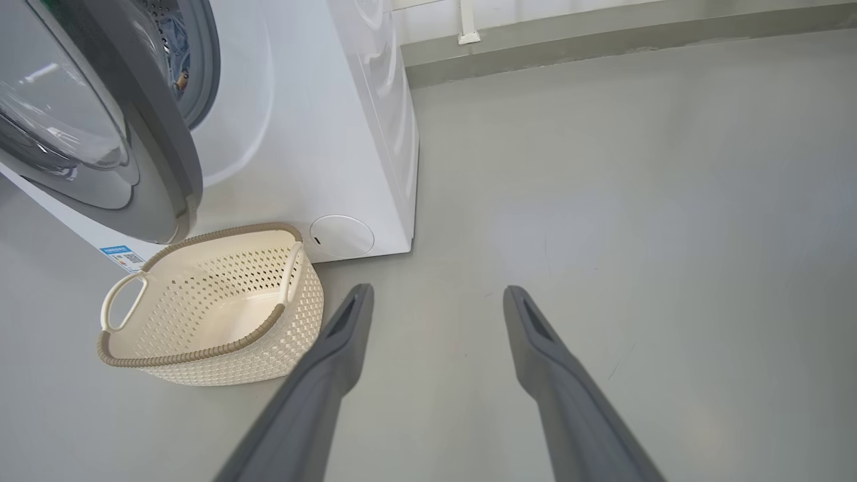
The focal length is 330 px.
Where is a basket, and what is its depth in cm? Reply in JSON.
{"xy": [218, 329], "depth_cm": 56.4}
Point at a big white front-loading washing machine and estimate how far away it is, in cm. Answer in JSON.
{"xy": [206, 116], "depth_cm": 40.4}
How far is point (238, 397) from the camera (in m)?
0.463
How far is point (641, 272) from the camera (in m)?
0.472
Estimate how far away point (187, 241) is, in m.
0.519
